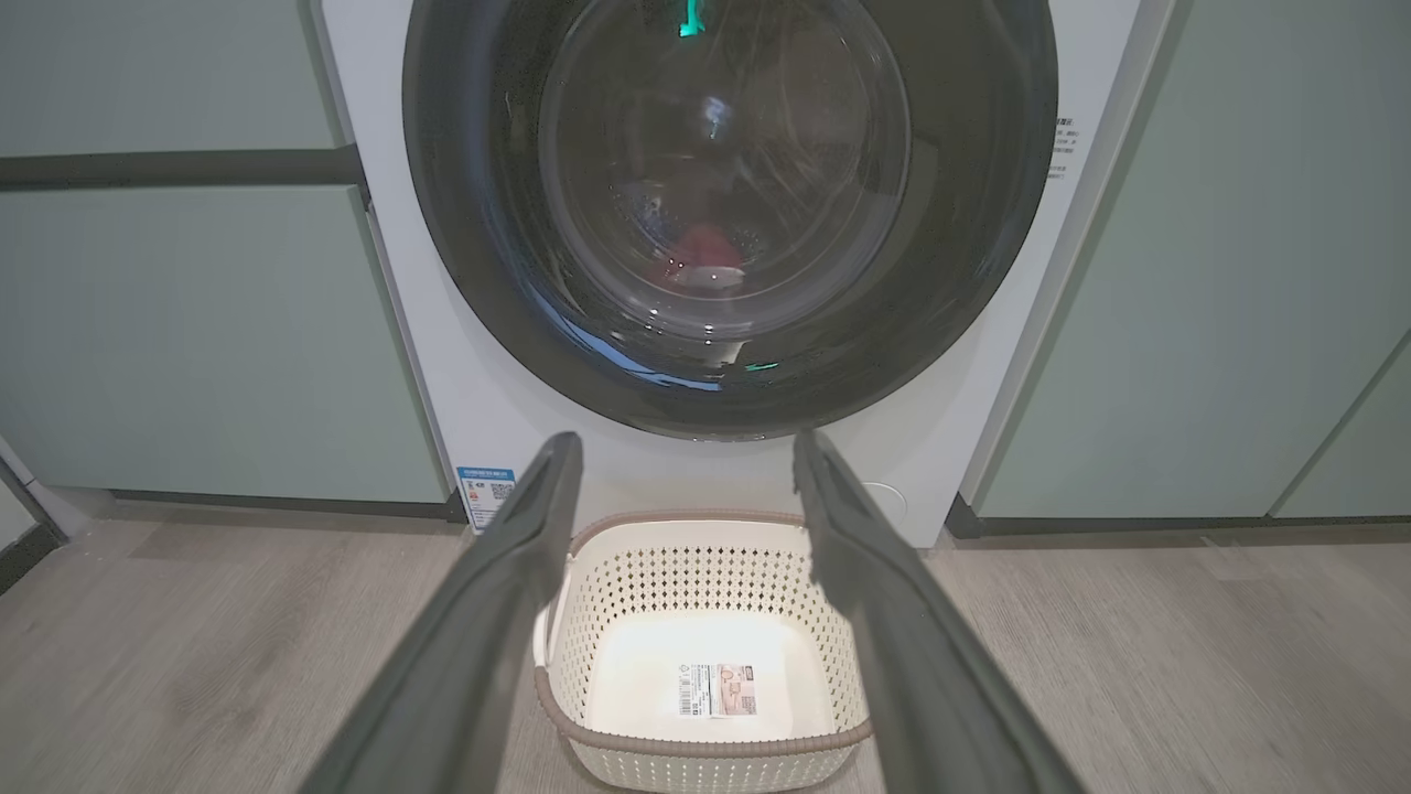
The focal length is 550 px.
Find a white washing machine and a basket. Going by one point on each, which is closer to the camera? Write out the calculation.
White washing machine: pixel (722, 196), depth ≈ 48.1 cm
Basket: pixel (692, 608), depth ≈ 63.2 cm
Depths: 48.1 < 63.2
Closer: white washing machine
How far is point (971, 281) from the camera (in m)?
0.449
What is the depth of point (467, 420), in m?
0.596
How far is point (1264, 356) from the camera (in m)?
0.538
